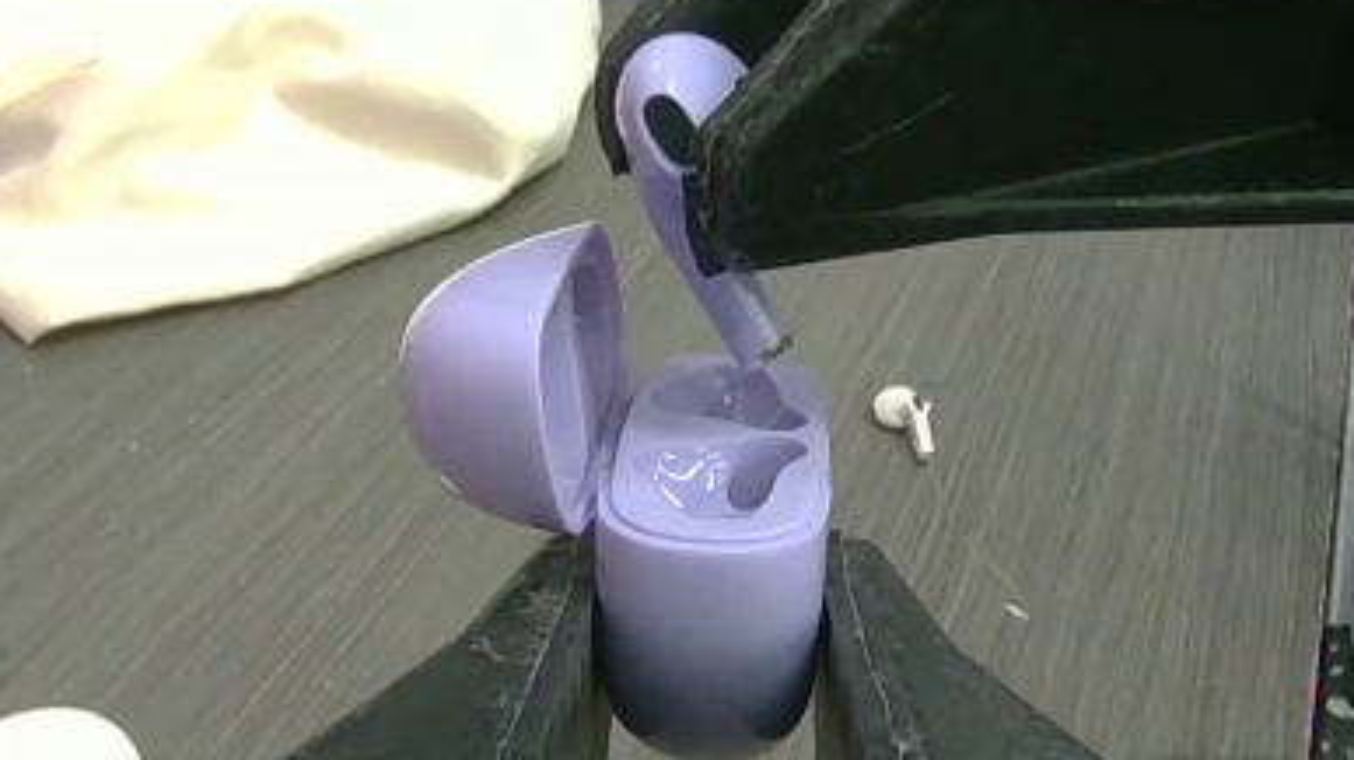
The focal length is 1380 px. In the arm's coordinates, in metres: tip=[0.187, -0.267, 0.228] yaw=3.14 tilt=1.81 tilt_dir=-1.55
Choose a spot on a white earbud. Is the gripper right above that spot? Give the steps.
White earbud: at (897, 411)
Where the gripper would land: (700, 556)
Error right in the image ≈ 0.090 m
Error up in the image ≈ 0.292 m
Image right, in the arm's axes = (cos(yaw), sin(yaw)) = (cos(3.14), sin(3.14)) = (-1.000, 0.002)
Image up, in the arm's axes = (-sin(yaw), cos(yaw)) = (-0.002, -1.000)
Move = error right × image right + error up × image up = 0.090 × (-1.000, 0.002) + 0.292 × (-0.002, -1.000) = (-0.091, -0.292) m
New position = tip + move = (0.187, -0.267) + (-0.091, -0.292) = (0.096, -0.559) m
Distance to move = √((-0.091)² + (-0.292)²) = 0.306 m
Lined up (within 0.02 m)? 0.306 ≥ 0.02, so no
